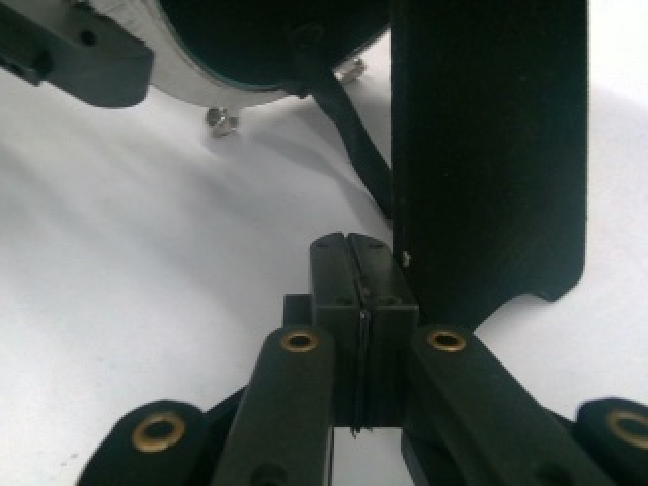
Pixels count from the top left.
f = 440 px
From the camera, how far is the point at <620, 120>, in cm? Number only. 17.8
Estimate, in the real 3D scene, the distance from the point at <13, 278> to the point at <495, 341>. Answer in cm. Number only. 13.7
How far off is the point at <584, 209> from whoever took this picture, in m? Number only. 0.131
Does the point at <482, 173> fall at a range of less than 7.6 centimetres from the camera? No.
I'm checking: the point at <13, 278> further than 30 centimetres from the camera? No.
